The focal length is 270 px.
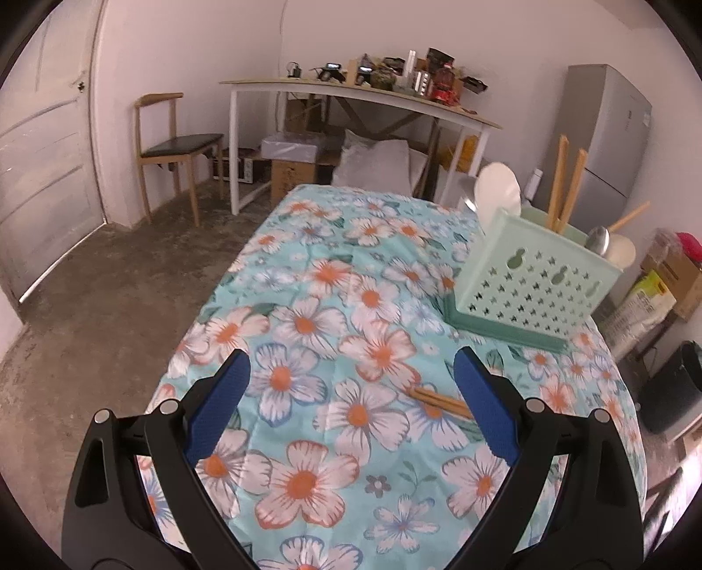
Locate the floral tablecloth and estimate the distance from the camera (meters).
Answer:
(316, 307), 0.247 meters

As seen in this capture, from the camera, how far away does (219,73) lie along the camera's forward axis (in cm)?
127.8

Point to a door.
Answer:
(44, 176)

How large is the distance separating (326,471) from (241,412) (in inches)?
2.84

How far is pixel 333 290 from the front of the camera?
0.880 feet

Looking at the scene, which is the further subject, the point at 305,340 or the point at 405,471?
the point at 305,340

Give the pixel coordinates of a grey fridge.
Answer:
(609,140)

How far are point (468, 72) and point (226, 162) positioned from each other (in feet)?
6.276

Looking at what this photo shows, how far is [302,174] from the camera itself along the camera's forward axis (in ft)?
4.206

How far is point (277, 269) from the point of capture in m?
0.292

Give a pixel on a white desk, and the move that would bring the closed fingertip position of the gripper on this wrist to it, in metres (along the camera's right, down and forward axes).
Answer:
[351, 94], offset (-0.004, -0.752, 0.745)

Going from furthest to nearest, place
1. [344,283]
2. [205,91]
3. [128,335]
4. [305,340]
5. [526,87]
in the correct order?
[526,87] > [205,91] > [128,335] > [344,283] > [305,340]

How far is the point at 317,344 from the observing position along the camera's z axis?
8.76 inches

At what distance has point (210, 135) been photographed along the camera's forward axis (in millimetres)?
1183

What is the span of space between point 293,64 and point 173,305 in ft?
5.061

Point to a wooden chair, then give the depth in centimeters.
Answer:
[176, 149], 97.0 centimeters

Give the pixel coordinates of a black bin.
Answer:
(671, 386)

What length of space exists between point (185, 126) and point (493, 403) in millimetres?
1874

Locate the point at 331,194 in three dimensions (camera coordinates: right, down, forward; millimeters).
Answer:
(-38, -153, 470)

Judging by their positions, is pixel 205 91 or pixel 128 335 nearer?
pixel 128 335

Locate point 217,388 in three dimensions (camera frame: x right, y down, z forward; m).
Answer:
(-0.046, 0.037, 0.078)

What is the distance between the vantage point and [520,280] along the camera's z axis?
0.754ft

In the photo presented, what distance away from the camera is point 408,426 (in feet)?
0.586
